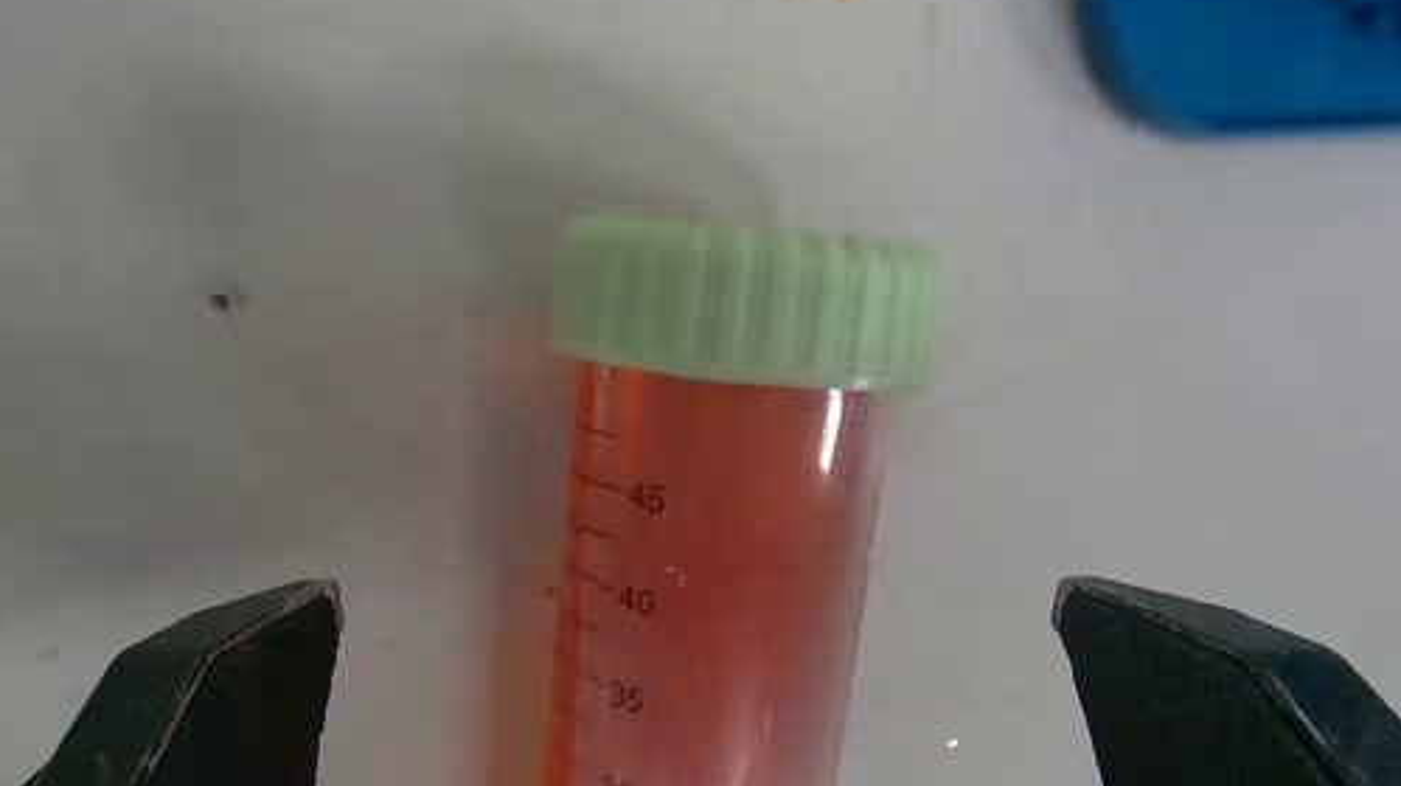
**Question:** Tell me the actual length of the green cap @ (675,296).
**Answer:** 4 cm.

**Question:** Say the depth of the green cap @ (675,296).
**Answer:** 10 cm.

